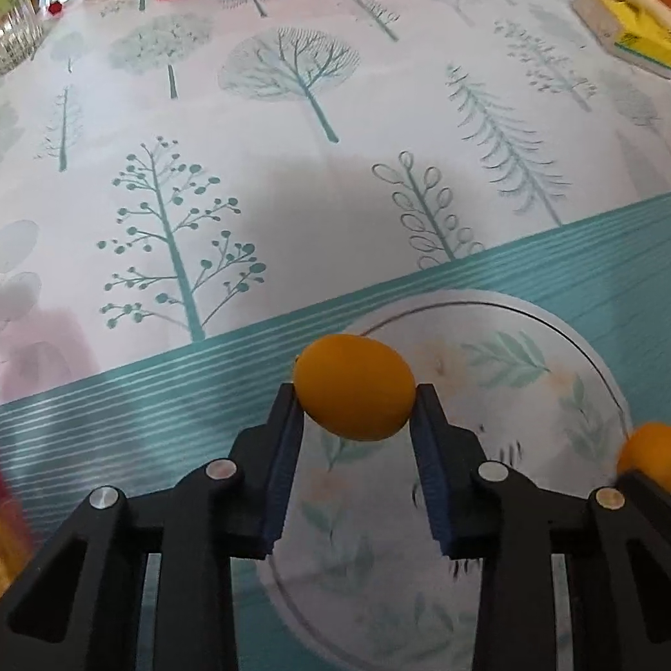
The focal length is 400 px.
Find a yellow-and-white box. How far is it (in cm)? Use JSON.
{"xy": [633, 28], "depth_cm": 27.5}
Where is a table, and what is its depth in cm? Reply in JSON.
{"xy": [287, 220], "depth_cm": 19.2}
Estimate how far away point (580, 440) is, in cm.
17.0
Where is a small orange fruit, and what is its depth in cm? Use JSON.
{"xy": [354, 387], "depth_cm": 10.6}
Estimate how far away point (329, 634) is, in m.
0.13
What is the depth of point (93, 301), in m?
0.17
